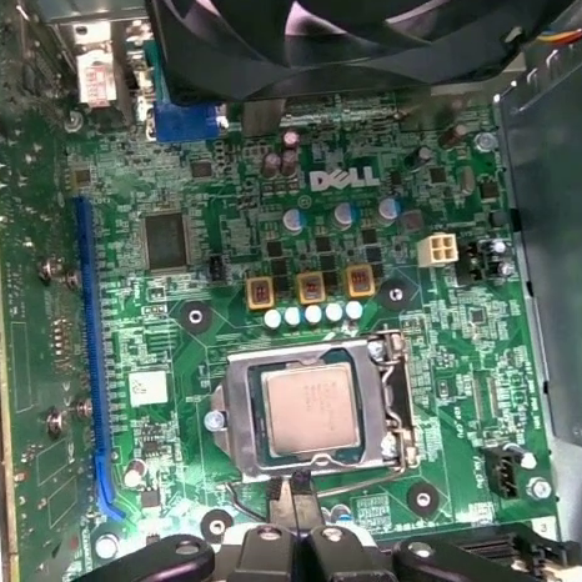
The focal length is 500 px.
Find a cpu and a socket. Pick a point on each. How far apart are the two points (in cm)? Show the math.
Cpu: at (311, 409), depth ≈ 17.5 cm
Socket: at (386, 414), depth ≈ 17.9 cm
Offset across the image ≈ 2.8 cm
Depth offset = 17.9 - 17.5 = 0.4 cm
Distance = √(offset across the image² + depth offset²) = √(2.8² + 0.4²) = 2.8 cm
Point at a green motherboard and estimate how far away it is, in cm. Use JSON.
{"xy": [451, 357], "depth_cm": 18.4}
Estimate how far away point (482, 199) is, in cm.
19.1
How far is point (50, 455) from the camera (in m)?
0.126
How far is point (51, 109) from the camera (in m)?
0.157
